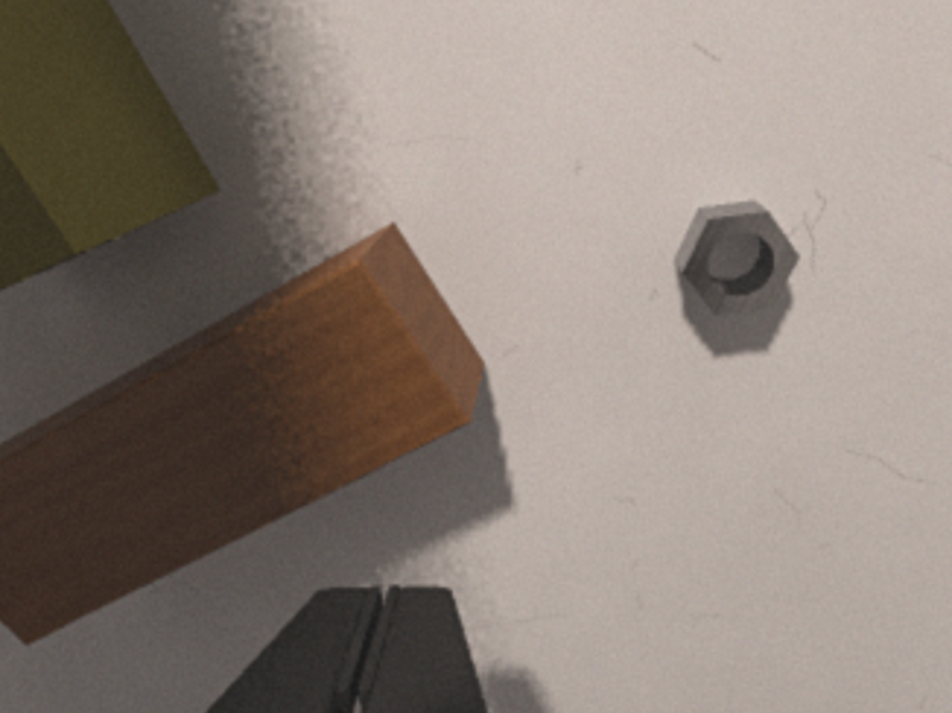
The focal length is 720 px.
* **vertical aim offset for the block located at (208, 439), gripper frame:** Up by 1.6 cm
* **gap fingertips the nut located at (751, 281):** 7.3 cm
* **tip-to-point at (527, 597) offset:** Right by 1.8 cm, down by 3.3 cm and forward by 3.8 cm
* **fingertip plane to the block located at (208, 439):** 1.5 cm
